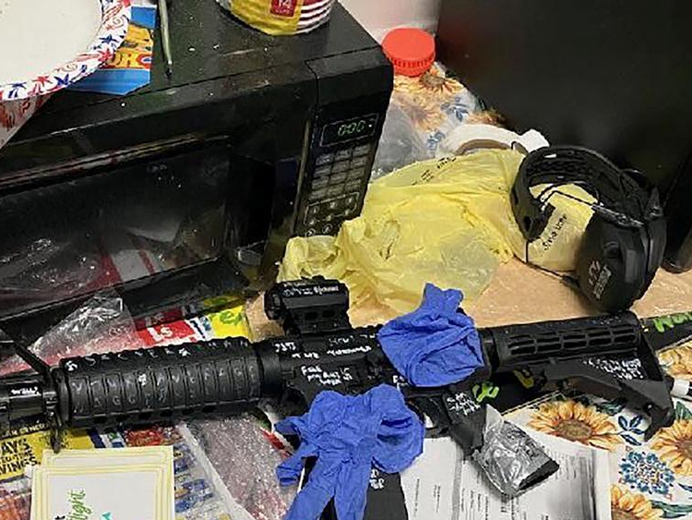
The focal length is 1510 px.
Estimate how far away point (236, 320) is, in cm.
136.6
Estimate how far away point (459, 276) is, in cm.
138.0
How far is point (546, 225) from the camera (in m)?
1.403
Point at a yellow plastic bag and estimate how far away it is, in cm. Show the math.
Position in the image: (435, 235)
Endpoints: (280, 272), (589, 197)
Size in pixels = √((589 − 280)² + (272 − 197)²) = 318 px
Real size ≈ 29.4 cm
Distance = focal length × real size / size in pixels = 1510 × 29.4 / 318 = 139.6 cm
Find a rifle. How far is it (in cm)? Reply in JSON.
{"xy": [251, 379], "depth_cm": 123.7}
